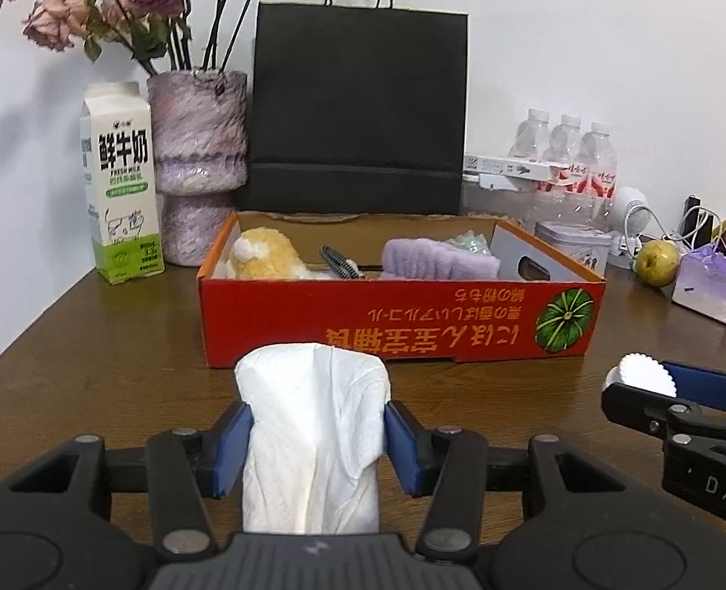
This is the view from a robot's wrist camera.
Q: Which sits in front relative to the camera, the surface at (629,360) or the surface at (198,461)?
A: The surface at (198,461) is nearer the lens.
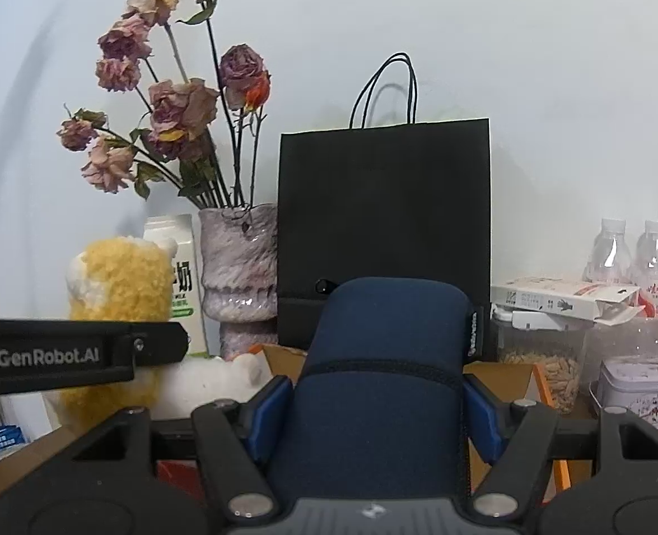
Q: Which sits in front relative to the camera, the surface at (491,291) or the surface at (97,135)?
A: The surface at (491,291) is nearer the lens.
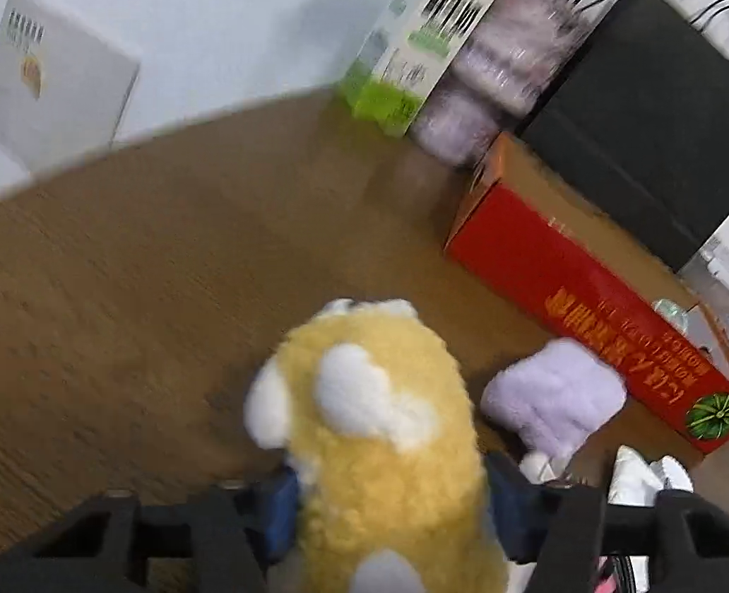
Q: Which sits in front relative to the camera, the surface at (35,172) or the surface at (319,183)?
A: The surface at (319,183) is nearer the lens.
